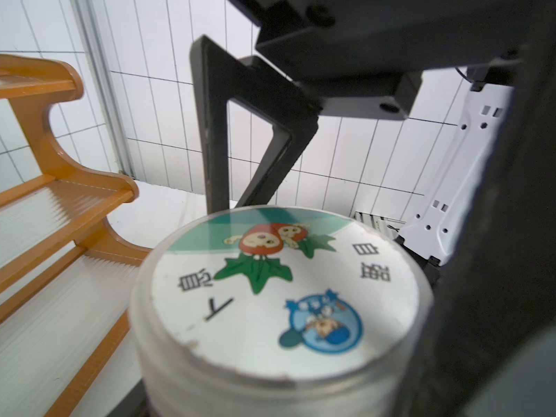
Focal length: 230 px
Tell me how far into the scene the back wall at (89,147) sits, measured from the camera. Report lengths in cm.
66 cm, roughly.
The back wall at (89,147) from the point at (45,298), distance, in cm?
My estimate is 45 cm.
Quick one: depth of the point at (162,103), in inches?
The camera is 25 in from the point at (162,103).
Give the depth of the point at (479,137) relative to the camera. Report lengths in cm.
26 cm from the camera.
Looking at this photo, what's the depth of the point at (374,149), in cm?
I'd say 58 cm.
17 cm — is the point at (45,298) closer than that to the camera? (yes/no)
No.
